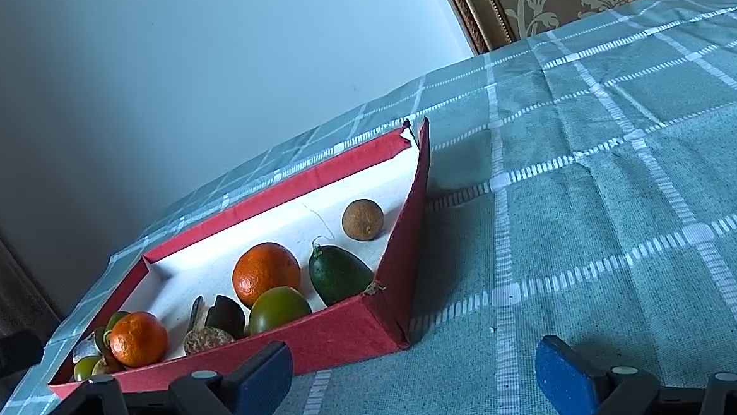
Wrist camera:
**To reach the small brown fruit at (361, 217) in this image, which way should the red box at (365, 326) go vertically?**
up

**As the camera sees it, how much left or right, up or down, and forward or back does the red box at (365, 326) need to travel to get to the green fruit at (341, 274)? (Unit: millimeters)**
left 15 mm, then up 19 mm, then forward 35 mm

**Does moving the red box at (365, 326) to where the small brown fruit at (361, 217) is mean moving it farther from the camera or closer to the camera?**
farther

